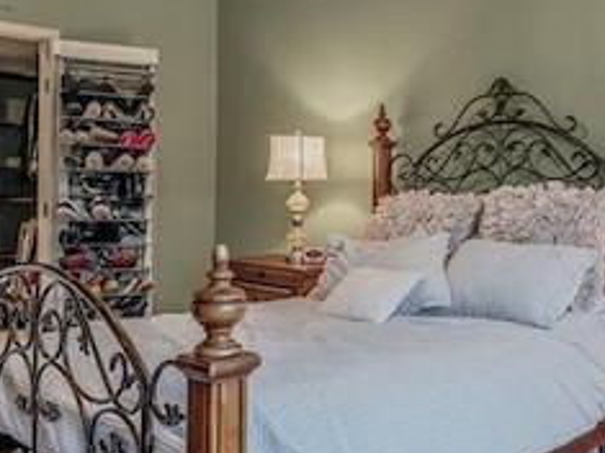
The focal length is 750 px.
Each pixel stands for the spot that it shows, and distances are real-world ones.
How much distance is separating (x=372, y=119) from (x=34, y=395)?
2.81m

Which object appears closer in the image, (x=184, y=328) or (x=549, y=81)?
(x=184, y=328)

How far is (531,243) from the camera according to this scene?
309 cm

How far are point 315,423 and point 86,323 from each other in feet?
2.11

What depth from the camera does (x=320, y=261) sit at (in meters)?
4.33

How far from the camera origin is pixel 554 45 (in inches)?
138

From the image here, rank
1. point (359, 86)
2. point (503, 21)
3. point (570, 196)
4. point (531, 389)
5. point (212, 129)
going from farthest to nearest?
1. point (212, 129)
2. point (359, 86)
3. point (503, 21)
4. point (570, 196)
5. point (531, 389)

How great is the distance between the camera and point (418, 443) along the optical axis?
200 centimetres

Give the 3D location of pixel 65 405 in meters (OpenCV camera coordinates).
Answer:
(-0.59, 0.46, 2.13)

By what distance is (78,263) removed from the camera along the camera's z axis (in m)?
5.26

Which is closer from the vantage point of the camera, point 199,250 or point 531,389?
point 531,389

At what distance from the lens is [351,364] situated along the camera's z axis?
2.12m

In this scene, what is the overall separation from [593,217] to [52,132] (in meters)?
3.51

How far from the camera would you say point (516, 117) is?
3.71 meters

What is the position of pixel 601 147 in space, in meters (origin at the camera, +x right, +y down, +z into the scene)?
(1.42, -0.37, 3.36)

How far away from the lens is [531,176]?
3643 mm

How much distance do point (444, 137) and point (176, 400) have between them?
8.44 feet

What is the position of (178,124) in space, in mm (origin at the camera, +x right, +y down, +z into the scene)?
(-841, -744, 5678)

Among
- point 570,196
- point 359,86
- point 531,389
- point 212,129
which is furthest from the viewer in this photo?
point 212,129

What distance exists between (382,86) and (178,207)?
1.95 meters

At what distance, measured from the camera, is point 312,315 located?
3.02m

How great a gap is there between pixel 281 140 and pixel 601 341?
7.63 ft

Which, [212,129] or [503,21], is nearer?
[503,21]
